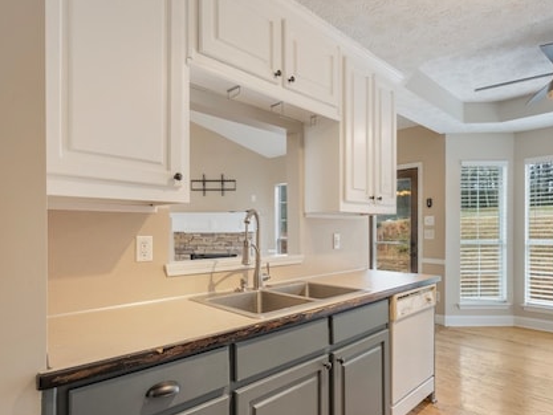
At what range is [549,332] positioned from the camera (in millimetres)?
4314

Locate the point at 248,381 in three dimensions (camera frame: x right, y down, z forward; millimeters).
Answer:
(-104, 663, 1371)

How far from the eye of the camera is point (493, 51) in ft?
10.1

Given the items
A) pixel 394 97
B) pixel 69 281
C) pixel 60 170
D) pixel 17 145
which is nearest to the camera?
pixel 17 145

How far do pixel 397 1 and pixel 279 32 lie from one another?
778 millimetres

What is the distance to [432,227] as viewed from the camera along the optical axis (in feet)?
16.1

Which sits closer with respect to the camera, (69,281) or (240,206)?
(69,281)

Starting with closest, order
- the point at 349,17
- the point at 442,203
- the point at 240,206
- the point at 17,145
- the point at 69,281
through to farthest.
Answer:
the point at 17,145, the point at 69,281, the point at 349,17, the point at 442,203, the point at 240,206

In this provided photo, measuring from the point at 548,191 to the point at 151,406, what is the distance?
515cm

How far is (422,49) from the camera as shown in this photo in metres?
2.83

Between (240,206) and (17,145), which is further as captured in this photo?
(240,206)

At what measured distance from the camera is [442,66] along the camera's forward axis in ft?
11.2

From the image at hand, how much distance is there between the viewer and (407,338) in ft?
7.52

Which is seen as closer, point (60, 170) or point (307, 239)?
point (60, 170)

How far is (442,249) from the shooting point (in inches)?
188

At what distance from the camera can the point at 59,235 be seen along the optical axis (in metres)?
1.55

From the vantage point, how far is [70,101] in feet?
4.19

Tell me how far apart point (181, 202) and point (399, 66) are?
2297mm

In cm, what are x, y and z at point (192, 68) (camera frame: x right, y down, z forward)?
(-36, -59, 167)

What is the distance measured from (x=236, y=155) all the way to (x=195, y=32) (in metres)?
6.35

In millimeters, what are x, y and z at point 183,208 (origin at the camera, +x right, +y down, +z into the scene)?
(-1740, 50, 7110)

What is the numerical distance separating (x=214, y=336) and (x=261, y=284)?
88cm

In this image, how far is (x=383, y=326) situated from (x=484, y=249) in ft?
11.2
